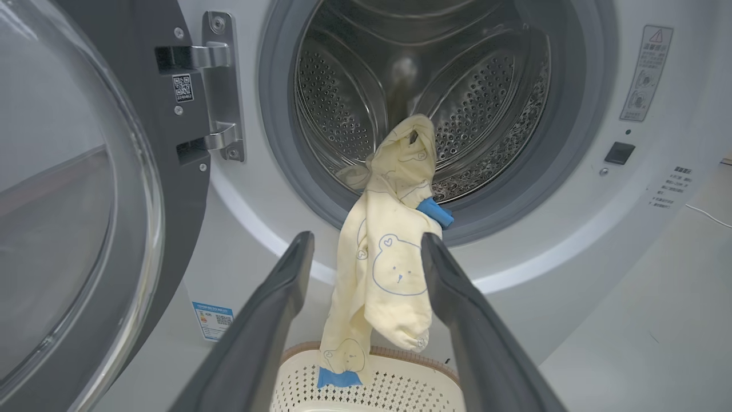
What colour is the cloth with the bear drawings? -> Pale yellow with blue
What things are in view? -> Washing machine, cloth item, basket, gripper fingers
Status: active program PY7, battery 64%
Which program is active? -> The active program is PY7.
need distance the spot at (639, 153) to the grey rubber gasket near (583, 114) -> 8.0 cm
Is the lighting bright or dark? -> Fairly bright and even
